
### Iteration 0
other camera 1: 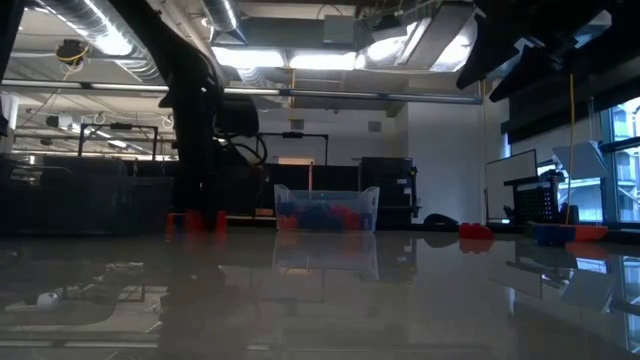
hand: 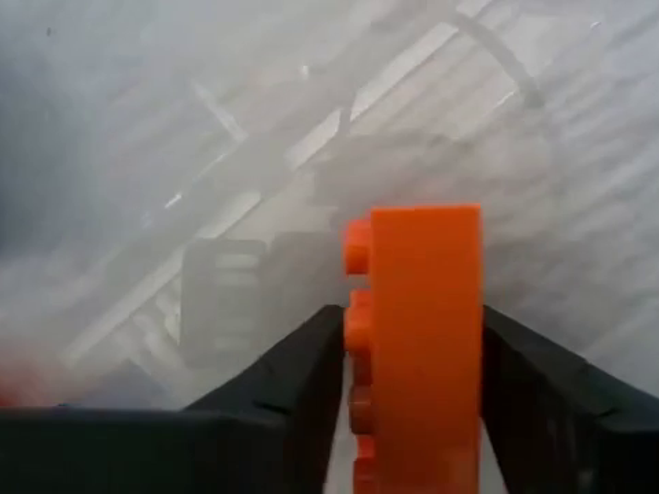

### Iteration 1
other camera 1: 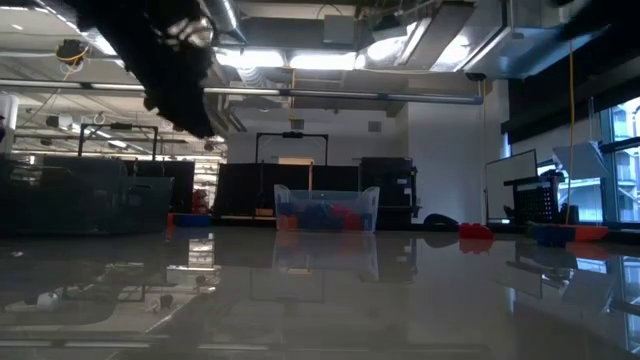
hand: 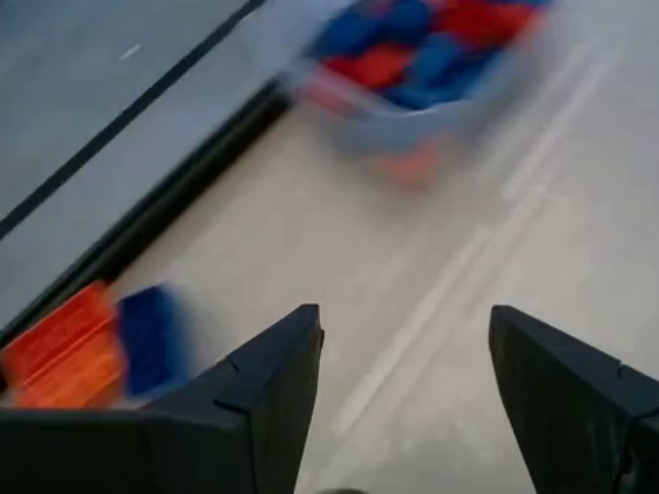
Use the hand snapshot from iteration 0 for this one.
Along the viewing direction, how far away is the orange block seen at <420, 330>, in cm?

Roughly 7.3 centimetres from the viewpoint.

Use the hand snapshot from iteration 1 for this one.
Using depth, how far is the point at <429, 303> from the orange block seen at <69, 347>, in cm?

Around 21.3 centimetres.

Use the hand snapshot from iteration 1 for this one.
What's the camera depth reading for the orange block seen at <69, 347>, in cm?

About 26.7 centimetres.

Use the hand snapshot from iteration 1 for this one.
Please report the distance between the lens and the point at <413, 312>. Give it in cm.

I'd say 26.2 centimetres.

